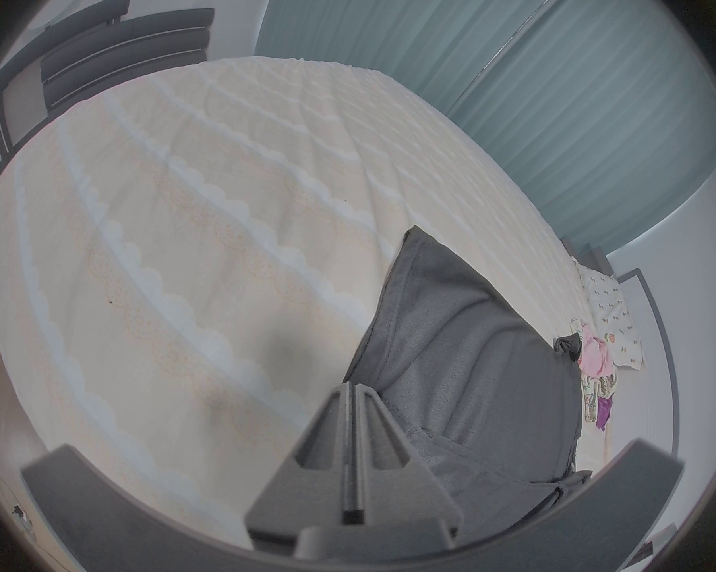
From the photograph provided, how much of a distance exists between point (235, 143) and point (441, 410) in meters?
0.311

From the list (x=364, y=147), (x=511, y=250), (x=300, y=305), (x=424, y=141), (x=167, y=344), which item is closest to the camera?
(x=167, y=344)

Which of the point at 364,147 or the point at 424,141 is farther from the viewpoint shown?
the point at 424,141

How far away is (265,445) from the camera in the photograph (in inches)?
3.52

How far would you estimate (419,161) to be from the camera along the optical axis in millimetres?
324

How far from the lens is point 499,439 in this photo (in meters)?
0.157

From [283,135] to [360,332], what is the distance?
9.20 inches

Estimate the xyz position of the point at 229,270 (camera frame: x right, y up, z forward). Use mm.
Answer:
(-82, 10, 119)

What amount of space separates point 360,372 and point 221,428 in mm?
88

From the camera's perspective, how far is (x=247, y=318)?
0.374 ft

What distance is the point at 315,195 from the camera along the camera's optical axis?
17.7 centimetres

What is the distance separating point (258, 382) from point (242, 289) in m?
0.057

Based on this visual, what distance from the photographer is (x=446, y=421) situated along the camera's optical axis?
0.139 m

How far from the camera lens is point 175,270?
101 mm

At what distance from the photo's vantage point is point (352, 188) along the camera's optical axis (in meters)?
0.202

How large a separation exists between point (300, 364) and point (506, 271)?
34.9cm

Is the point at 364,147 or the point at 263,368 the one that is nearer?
the point at 263,368

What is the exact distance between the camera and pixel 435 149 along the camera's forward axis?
0.409 meters

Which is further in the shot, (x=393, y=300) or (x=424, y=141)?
(x=424, y=141)

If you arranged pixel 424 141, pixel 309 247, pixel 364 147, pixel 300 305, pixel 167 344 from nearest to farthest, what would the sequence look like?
1. pixel 167 344
2. pixel 300 305
3. pixel 309 247
4. pixel 364 147
5. pixel 424 141

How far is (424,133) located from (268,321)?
22.34 inches

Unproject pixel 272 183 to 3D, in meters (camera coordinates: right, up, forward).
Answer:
(-0.075, 0.091, 0.162)

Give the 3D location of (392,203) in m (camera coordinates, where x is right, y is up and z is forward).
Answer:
(0.040, 0.094, 0.224)
